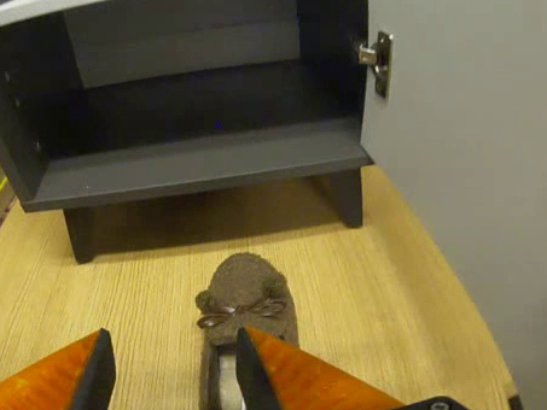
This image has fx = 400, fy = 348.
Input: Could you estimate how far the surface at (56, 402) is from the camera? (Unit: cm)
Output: Its depth is about 8.7 centimeters.
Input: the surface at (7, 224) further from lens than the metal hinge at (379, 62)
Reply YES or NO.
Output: YES
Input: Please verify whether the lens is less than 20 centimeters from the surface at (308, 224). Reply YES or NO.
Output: NO
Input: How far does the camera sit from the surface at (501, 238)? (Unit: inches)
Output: 8.2 inches, roughly.
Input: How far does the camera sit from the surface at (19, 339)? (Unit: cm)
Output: Its depth is about 31.8 centimeters.
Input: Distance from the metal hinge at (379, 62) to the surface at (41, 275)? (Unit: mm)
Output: Straight line: 422 millimeters.
